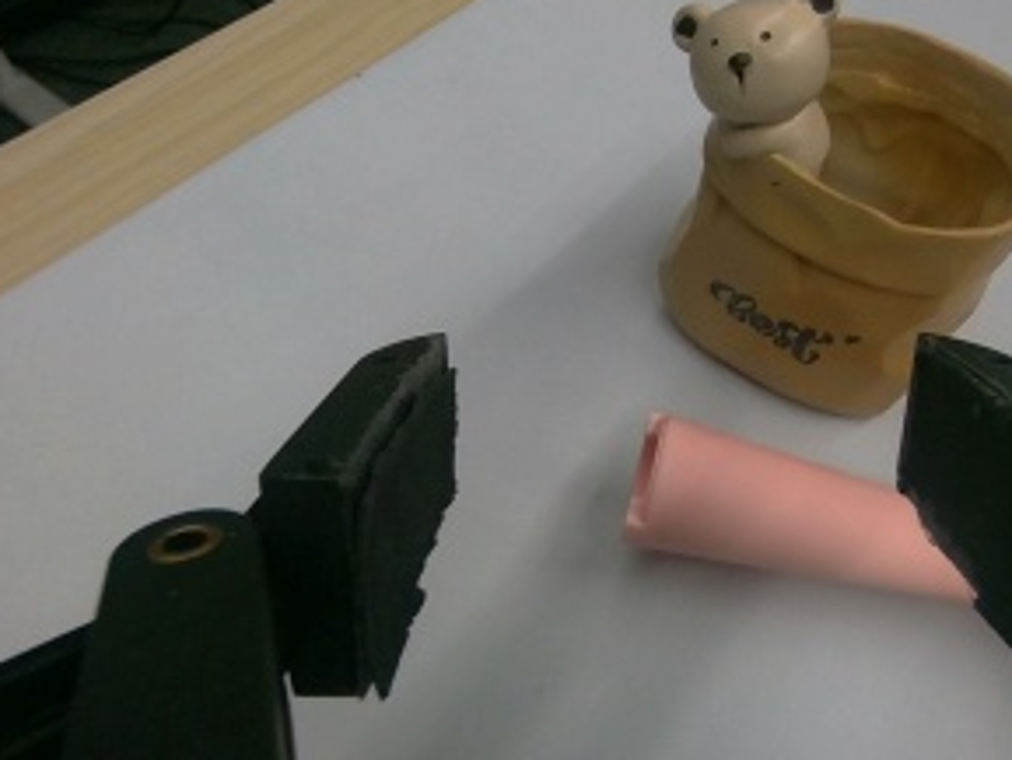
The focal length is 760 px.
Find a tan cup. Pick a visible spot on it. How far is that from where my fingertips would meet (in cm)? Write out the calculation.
Where the fingertips would meet: at (677, 390), depth ≈ 11.4 cm
Tan cup: at (828, 264), depth ≈ 16.7 cm
Ahead = object depth − fingertip depth = 16.7 − 11.4 = 5.3 cm
Right of the fingertips ≈ 3.8 cm
Down from the fingertips ≈ -2.4 cm
Distance = √(ahead² + right² + down²) = √(5.3² + 3.8² + (-2.4)²) = 6.9 cm
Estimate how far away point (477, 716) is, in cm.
16.9
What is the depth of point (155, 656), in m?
0.06
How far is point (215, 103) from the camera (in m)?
0.32
